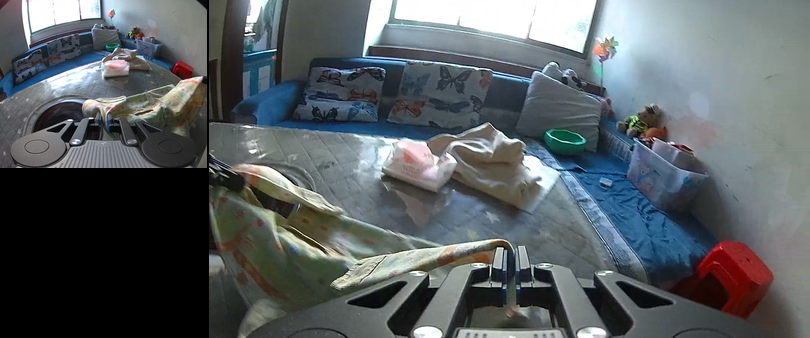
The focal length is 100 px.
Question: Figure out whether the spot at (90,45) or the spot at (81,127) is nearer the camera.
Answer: the spot at (81,127)

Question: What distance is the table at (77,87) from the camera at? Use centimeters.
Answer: 39.7 cm

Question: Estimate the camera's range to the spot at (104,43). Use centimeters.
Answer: 174.0 cm

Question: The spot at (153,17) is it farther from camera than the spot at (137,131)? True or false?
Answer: true

